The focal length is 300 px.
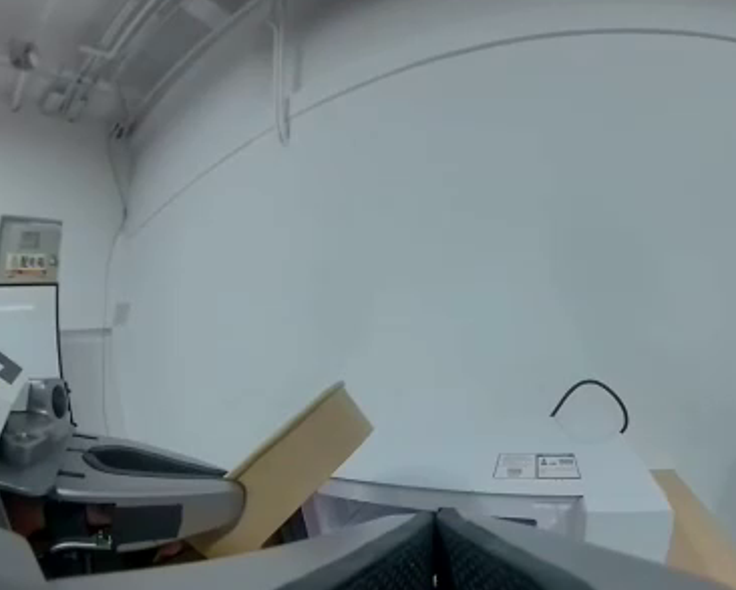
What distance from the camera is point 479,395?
2.414ft

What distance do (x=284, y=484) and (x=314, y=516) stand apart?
23.0 cm

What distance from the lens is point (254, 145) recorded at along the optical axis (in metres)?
1.331

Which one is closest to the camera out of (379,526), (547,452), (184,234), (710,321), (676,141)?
(379,526)

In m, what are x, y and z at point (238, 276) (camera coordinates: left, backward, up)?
(0.528, -1.261, 0.082)

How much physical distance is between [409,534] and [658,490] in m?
0.260

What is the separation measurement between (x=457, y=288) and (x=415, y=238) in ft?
0.648

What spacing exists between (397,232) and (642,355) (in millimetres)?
758

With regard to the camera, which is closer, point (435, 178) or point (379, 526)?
point (379, 526)

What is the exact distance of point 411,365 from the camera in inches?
33.19

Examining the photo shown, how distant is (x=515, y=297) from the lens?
722 mm

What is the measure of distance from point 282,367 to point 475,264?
29.50 inches

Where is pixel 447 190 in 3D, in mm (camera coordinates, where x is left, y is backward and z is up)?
(-218, -855, 307)

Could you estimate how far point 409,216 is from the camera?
2.965 feet

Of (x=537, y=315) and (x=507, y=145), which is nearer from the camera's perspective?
(x=537, y=315)

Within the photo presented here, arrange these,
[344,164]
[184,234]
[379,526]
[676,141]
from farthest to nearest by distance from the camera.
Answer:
[184,234] > [344,164] > [676,141] > [379,526]

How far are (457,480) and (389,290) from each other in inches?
26.49

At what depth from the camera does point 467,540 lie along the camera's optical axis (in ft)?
0.233

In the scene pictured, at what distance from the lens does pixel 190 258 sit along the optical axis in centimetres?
148.2

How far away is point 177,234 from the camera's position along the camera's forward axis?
1581mm

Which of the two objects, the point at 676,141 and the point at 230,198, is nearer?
the point at 676,141

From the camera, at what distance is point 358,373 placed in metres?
0.926

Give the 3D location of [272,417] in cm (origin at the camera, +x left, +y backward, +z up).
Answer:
(37.5, -109.8, -44.7)
